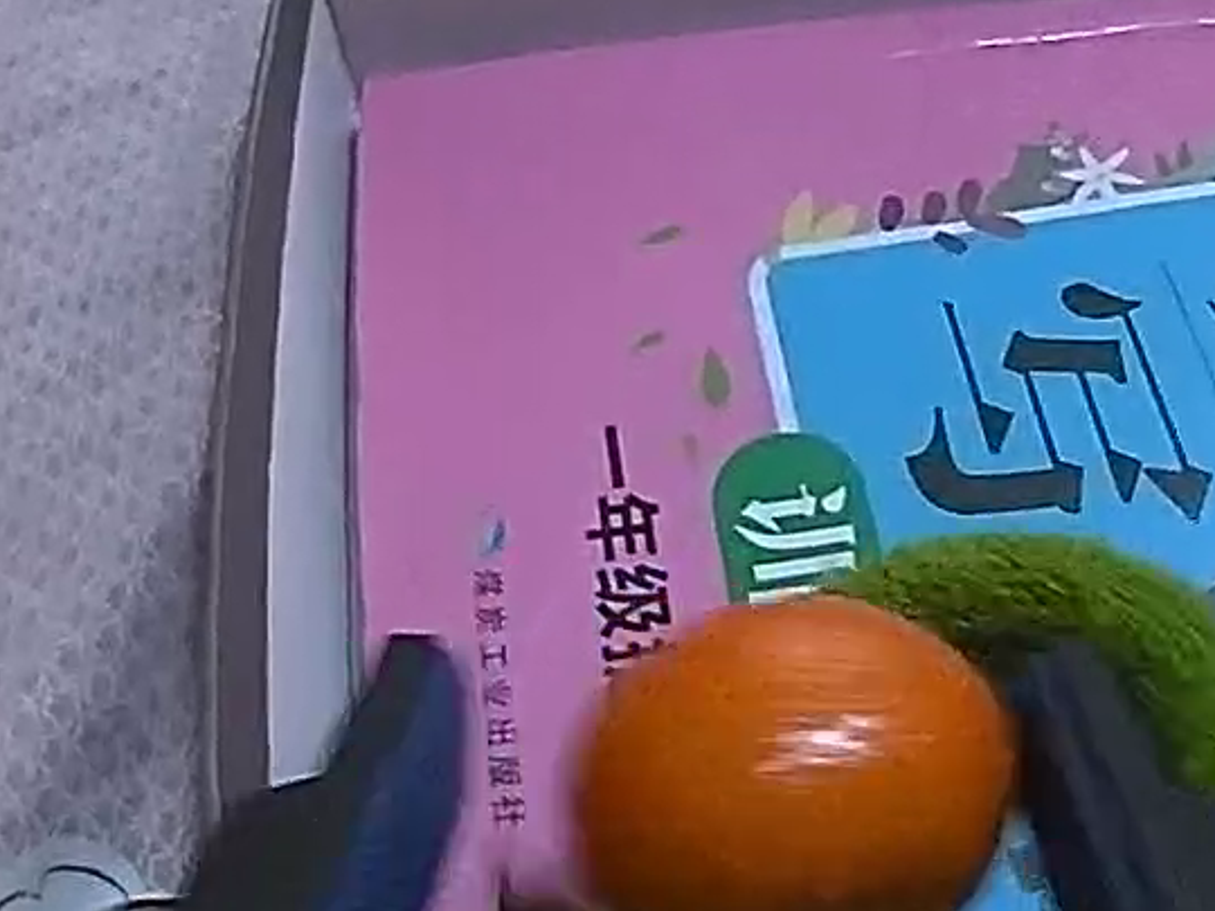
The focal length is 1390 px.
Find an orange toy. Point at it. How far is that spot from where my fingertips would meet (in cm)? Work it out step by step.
Where the fingertips would meet: at (752, 675), depth ≈ 13.1 cm
Orange toy: at (795, 774), depth ≈ 10.0 cm
Ahead = object depth − fingertip depth = 10.0 − 13.1 = -3.1 cm
Right of the fingertips ≈ 0.3 cm
Down from the fingertips ≈ 0.0 cm
Distance = √(ahead² + right² + down²) = √((-3.1)² + 0.3² + 0.0²) = 3.1 cm
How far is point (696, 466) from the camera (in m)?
0.181
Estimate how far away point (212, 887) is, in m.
0.088
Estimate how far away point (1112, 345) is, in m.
0.192
